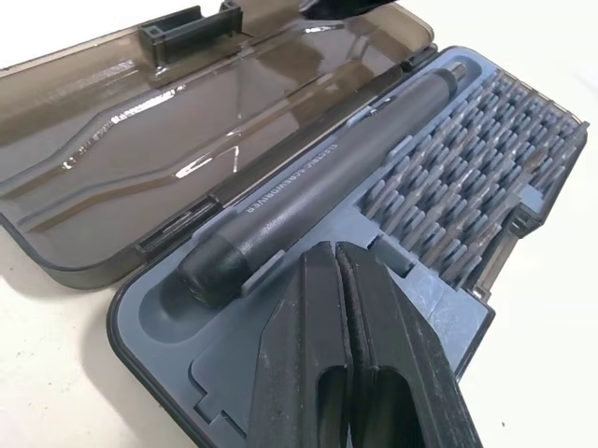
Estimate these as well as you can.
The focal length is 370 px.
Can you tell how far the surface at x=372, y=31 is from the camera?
19 centimeters
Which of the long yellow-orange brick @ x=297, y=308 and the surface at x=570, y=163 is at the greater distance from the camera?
No long yellow-orange brick visible
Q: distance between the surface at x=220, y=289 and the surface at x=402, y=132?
9 centimeters
